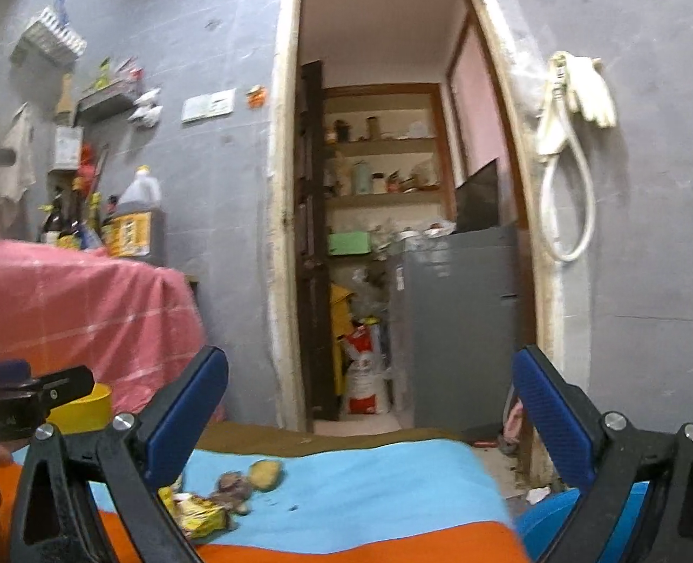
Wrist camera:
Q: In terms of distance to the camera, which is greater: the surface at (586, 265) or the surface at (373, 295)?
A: The surface at (373, 295).
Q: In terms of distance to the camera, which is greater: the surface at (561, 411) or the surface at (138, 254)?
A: The surface at (138, 254).
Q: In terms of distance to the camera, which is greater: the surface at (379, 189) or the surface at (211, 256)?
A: The surface at (379, 189).
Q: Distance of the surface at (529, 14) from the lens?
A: Approximately 28.6 inches.
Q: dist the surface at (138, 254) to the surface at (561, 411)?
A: Approximately 29.7 inches.
